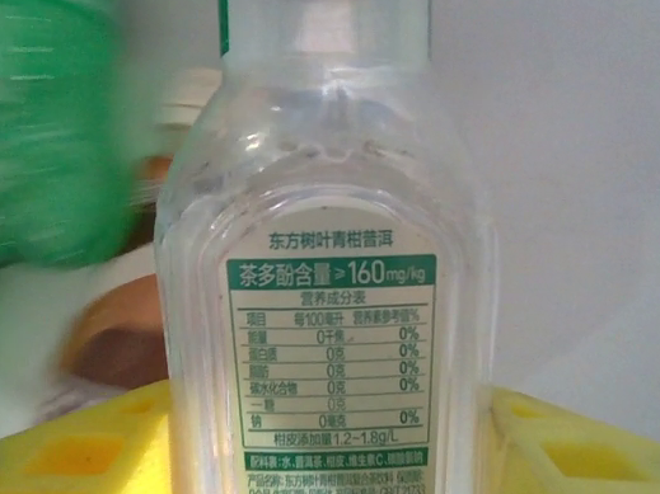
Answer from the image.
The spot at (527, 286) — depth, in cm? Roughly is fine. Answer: 16
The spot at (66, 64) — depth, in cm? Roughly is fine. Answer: 13
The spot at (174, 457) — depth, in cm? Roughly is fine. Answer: 7
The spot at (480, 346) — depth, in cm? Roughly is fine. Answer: 15
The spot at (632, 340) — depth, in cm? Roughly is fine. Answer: 16
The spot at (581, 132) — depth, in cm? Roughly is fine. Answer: 16
